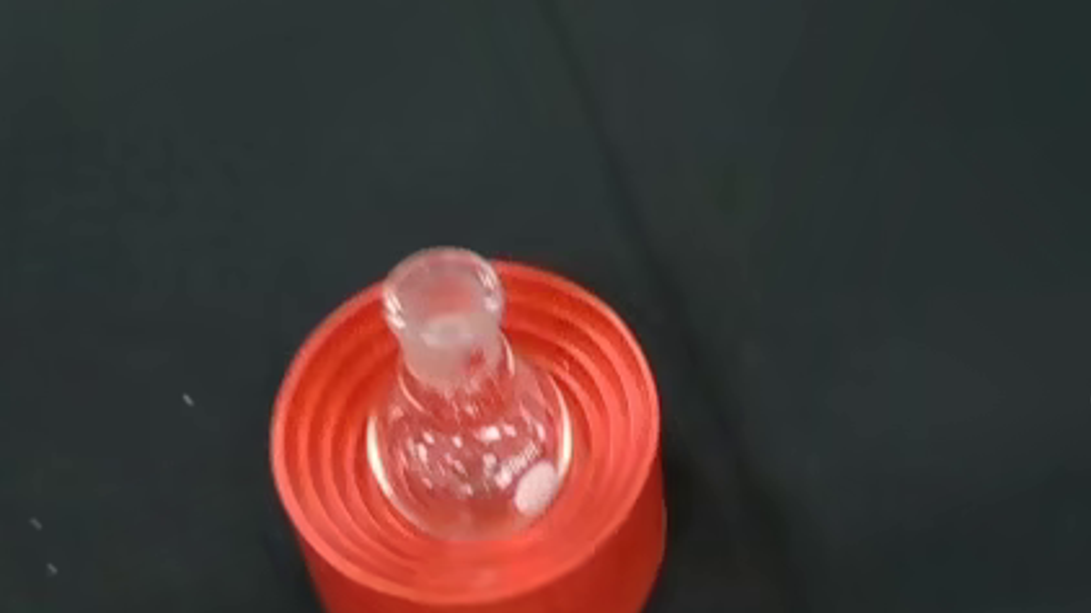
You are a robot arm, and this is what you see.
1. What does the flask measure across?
My estimate is 1.6 inches.
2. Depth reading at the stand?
Looks like 14.1 inches.
